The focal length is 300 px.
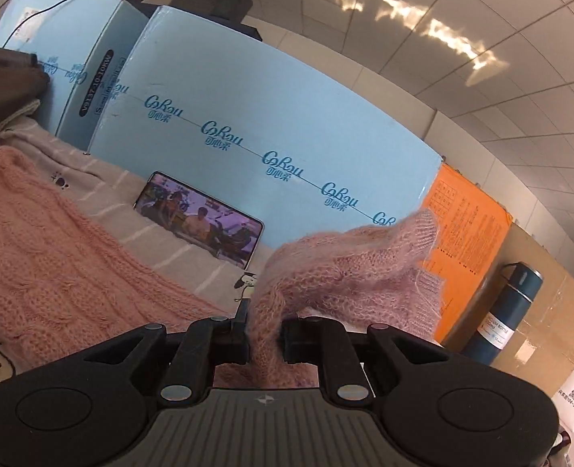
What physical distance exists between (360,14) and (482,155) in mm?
2659

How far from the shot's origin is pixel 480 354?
16.17 inches

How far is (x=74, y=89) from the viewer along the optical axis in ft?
1.084

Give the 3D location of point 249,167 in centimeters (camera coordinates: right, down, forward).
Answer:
(-4.7, -8.5, 37.5)

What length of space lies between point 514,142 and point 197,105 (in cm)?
406.6

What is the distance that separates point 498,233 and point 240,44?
51.5 cm

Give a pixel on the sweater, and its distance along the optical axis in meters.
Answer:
(32, 247), 0.140 meters

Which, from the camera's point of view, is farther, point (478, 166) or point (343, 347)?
point (478, 166)

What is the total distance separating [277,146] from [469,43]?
2.679 meters

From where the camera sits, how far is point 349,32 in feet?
9.497

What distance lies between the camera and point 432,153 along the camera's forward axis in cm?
40.2

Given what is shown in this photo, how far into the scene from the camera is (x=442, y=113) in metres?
3.600

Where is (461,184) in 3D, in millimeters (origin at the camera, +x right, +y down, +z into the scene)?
(304, -84, 454)

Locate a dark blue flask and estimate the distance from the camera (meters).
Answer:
(511,308), 0.393 meters

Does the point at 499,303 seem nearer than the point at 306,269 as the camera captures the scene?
No

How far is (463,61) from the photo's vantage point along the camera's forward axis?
7.168 feet

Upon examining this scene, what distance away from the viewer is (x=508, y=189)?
12.004 ft

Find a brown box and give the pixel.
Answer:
[555, 328]

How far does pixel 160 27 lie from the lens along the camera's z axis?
30.8cm

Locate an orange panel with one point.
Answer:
(466, 239)
